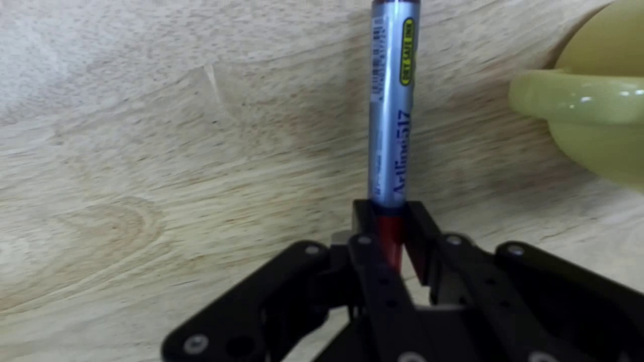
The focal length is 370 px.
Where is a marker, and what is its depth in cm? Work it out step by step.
Pixel: (396, 77)
Opposite edges: (369, 131), (409, 133)
Apparent size = √((409 - 369)² + (133 - 131)²) = 40 px
Real size ≈ 1.6 cm
Depth = focal length · real size / apparent size = 370 · 1.6 / 40 = 14.8 cm
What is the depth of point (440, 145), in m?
0.195
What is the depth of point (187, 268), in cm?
21.7
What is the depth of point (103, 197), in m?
0.198
